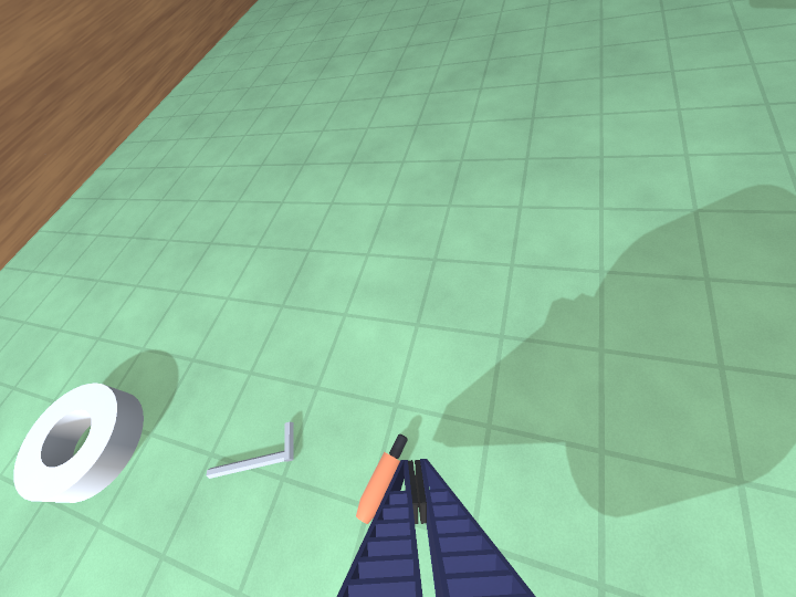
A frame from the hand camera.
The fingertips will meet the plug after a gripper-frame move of 1.5 cm to the left, 0.9 cm down and 0.3 cm forward.
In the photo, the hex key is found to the left of the gripper.
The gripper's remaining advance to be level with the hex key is 2.9 cm.
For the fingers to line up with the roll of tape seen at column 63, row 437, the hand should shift 21.3 cm to the left.
